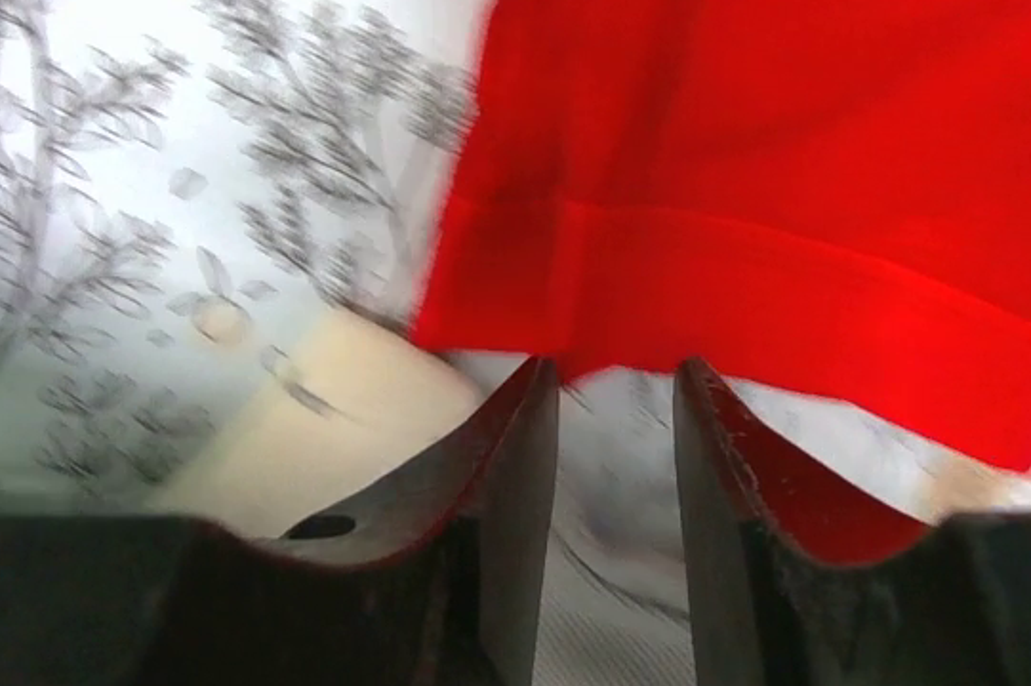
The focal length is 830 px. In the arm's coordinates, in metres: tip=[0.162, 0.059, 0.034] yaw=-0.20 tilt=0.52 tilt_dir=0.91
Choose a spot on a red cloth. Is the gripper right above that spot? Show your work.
Red cloth: at (921, 50)
Going straight down, the gripper lands at: (581, 306)
Gap right in the image ≈ 0.072 m
Gap up in the image ≈ 0.050 m
Image right, in the arm's axes = (cos(yaw), sin(yaw)) = (cos(-0.20), sin(-0.20)) = (0.980, -0.199)
Image up, in the arm's axes = (-sin(yaw), cos(yaw)) = (0.199, 0.980)
Move = gap right · image right + gap up · image up = 0.072 · (0.980, -0.199) + 0.050 · (0.199, 0.980) = (0.081, 0.035) m
New position = tip + move = (0.162, 0.059) + (0.081, 0.035) = (0.243, 0.094) m
Distance to move = √(0.081² + 0.035²) = 0.088 m
Lined up (within 0.02 m)? 0.088 ≥ 0.02, so no
